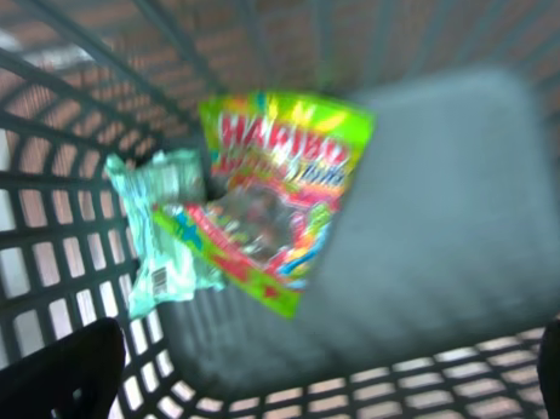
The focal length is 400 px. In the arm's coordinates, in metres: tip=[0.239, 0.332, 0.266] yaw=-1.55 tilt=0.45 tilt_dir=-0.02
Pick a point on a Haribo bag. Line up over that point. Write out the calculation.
Haribo bag: pixel (285, 138)
Where the gripper would land: (319, 242)
Offset right in the picture ≈ -0.026 m
Offset up in the picture ≈ 0.082 m
Picture right, in the arm's axes = (cos(yaw), sin(yaw)) = (cos(-1.55), sin(-1.55)) = (0.021, -1.000)
Picture up, in the arm's axes = (-sin(yaw), cos(yaw)) = (1.000, 0.021)
Move = offset right × picture right + offset up × picture up = -0.026 × (0.021, -1.000) + 0.082 × (1.000, 0.021) = (0.081, 0.028) m
Target = tip + move = (0.239, 0.332) + (0.081, 0.028) = (0.320, 0.360) m
Length of the move = √(0.081² + 0.028²) = 0.086 m
Lined up already (within 0.02 m)? 0.086 ≥ 0.02, so no
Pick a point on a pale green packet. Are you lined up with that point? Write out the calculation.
Pale green packet: pixel (175, 273)
Where the gripper would land: (319, 242)
Offset right in the picture ≈ -0.110 m
Offset up in the picture ≈ -0.023 m
Picture right, in the arm's axes = (cos(yaw), sin(yaw)) = (cos(-1.55), sin(-1.55)) = (0.021, -1.000)
Picture up, in the arm's axes = (-sin(yaw), cos(yaw)) = (1.000, 0.021)
Move = offset right × picture right + offset up × picture up = -0.110 × (0.021, -1.000) + (-0.023) × (1.000, 0.021) = (-0.025, 0.110) m
Target = tip + move = (0.239, 0.332) + (-0.025, 0.110) = (0.214, 0.442) m
Length of the move = √((-0.025)² + 0.110²) = 0.113 m
Lined up (within 0.02 m)? 0.113 ≥ 0.02, so no
